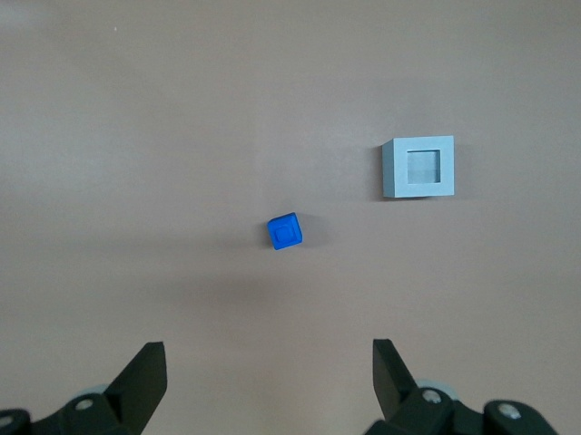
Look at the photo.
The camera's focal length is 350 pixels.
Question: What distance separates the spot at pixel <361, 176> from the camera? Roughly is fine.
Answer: ~0.61 m

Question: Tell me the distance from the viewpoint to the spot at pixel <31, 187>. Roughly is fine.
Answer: ~0.63 m

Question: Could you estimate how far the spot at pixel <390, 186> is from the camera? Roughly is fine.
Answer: ~0.56 m

